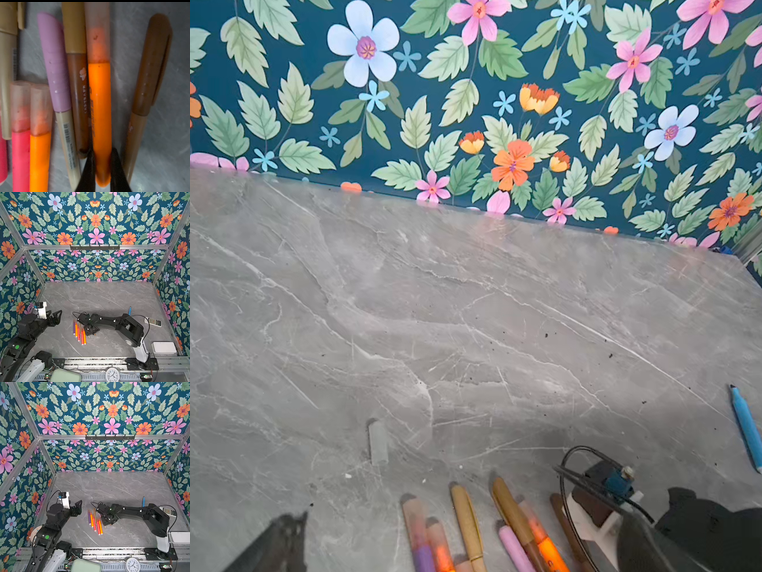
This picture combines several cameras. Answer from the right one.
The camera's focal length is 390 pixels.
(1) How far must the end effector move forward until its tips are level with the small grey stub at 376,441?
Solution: 22.0 centimeters or so.
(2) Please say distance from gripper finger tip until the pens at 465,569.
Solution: Approximately 27.3 centimeters.
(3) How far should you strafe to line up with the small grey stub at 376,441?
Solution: Close to 7.8 centimeters to the left.
